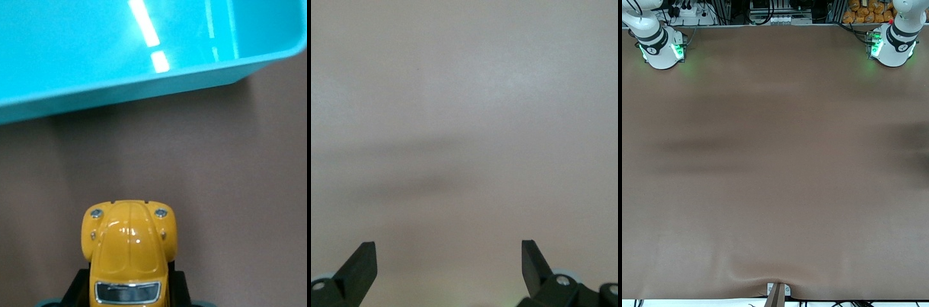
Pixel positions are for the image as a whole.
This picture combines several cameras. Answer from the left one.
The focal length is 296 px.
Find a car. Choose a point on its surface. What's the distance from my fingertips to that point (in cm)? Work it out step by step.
Where the fingertips would meet: at (130, 297), depth: about 16.4 cm
Car: at (128, 252), depth: about 13.6 cm
Forward = object depth - fingertip depth = 13.6 - 16.4 = -2.8 cm
Right of the fingertips: about 0.1 cm
Down from the fingertips: about -3.2 cm
Distance = sqrt(forward^2 + right^2 + down^2) = sqrt((-2.8)^2 + 0.1^2 + (-3.2)^2) = 4.3 cm
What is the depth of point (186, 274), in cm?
28.6
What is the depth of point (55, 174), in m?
0.277
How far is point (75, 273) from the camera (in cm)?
28.7
